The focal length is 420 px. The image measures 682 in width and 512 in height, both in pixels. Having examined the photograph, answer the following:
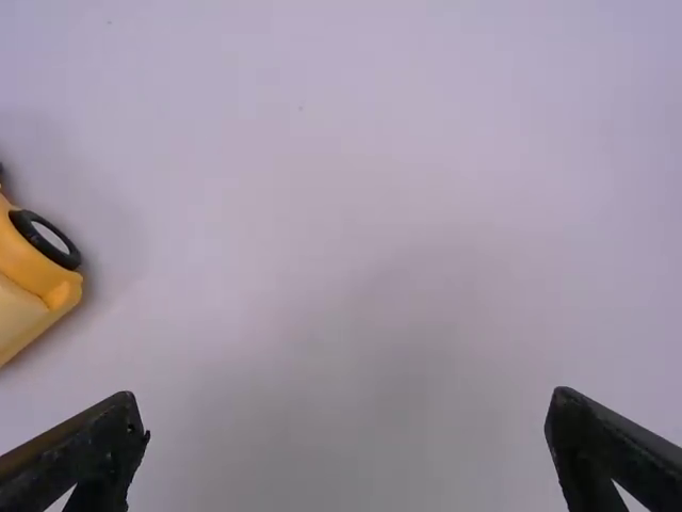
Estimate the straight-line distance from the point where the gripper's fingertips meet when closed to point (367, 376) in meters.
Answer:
0.073

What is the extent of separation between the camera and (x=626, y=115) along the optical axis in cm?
19.6

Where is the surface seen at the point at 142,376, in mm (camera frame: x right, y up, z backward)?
(-77, -44, -159)

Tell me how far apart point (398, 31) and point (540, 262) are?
12.3 cm

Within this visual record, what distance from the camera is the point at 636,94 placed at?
0.198 meters

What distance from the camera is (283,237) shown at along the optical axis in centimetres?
17.2

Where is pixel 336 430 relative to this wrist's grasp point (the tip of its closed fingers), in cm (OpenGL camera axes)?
(-0.3, -3.1, -6.7)

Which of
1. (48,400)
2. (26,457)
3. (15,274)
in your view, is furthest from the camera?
(48,400)

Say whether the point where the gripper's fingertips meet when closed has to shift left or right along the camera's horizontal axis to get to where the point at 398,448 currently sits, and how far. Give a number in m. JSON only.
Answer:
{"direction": "right", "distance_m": 0.021}

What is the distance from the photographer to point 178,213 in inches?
6.68

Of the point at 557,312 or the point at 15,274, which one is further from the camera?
the point at 557,312

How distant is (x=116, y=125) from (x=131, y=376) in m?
0.102

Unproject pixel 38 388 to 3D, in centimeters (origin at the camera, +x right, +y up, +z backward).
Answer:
(-11.4, -4.8, -15.5)

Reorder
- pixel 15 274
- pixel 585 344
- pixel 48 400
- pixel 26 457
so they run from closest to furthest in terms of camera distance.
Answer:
pixel 26 457, pixel 15 274, pixel 48 400, pixel 585 344

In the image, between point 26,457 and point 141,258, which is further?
point 141,258

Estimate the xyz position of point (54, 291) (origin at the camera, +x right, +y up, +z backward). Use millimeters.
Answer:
(-98, -10, -140)

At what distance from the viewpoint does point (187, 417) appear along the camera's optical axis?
15.8 centimetres

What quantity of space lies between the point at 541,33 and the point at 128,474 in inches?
9.33

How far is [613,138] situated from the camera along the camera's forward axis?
19.3cm

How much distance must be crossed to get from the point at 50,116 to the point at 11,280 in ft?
0.259

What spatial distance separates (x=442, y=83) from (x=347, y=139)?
0.052 meters

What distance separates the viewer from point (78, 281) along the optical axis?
14.8 cm

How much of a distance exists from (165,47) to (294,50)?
5.6 cm

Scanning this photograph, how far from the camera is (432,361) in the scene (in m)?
0.170

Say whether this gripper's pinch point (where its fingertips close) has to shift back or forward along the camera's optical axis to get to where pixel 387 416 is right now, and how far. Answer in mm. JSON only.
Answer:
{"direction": "forward", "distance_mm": 70}

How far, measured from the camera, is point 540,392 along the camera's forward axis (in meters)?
0.171

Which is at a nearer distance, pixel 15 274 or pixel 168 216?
pixel 15 274
